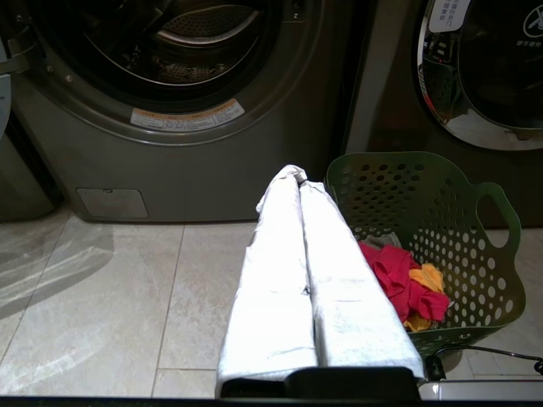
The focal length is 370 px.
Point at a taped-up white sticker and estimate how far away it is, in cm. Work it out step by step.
Pixel: (438, 24)
Opposite edges: (430, 16), (464, 16)
Apparent size = 464 - 430 = 34 px
Real size ≈ 5.3 cm
Distance from the camera = focal length × real size / apparent size = 370 × 5.3 / 34 = 57.7 cm
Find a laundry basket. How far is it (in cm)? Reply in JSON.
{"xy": [403, 193], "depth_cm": 80.6}
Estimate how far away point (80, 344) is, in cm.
79.5
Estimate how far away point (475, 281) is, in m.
0.646
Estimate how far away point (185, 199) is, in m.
0.918
